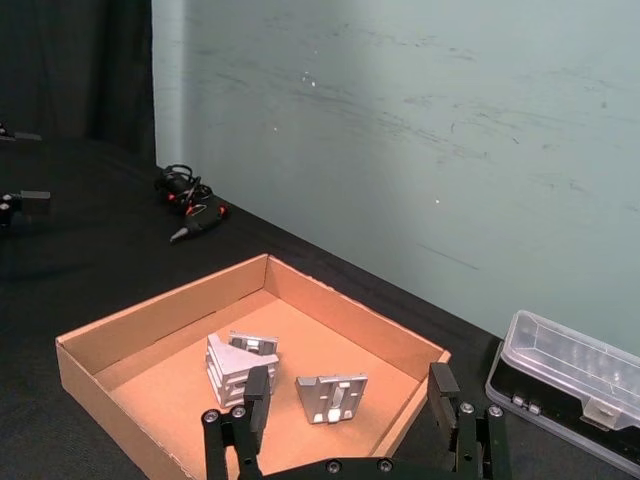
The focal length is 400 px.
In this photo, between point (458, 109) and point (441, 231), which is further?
point (441, 231)

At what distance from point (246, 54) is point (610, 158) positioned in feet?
2.368

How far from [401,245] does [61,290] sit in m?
0.563

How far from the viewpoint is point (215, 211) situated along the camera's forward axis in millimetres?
518

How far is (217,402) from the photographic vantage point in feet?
0.897

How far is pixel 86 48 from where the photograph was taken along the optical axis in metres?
0.768

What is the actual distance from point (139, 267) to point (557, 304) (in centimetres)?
60.3

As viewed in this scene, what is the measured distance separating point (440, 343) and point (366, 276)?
12.3cm

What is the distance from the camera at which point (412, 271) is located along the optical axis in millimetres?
754

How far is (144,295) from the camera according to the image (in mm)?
366

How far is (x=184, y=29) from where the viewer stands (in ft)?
3.181

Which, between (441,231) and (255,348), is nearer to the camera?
(255,348)

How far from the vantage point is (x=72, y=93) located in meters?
0.764

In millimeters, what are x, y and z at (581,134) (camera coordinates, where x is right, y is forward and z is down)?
(366, 545, -149)

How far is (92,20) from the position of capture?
768 millimetres

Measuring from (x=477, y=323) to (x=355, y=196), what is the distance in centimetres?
32.8

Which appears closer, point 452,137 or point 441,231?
point 452,137

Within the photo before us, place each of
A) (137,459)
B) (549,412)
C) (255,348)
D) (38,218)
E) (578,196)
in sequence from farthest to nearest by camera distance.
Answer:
(578,196)
(38,218)
(549,412)
(255,348)
(137,459)

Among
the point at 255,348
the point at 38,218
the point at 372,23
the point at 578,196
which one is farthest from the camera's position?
the point at 372,23

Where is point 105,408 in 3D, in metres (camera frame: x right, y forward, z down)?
(-0.125, 0.228, 0.098)

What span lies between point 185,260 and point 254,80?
1.912ft

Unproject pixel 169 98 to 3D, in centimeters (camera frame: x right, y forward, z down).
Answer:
(-38.9, 101.7, -37.0)

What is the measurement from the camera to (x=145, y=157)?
0.972 meters
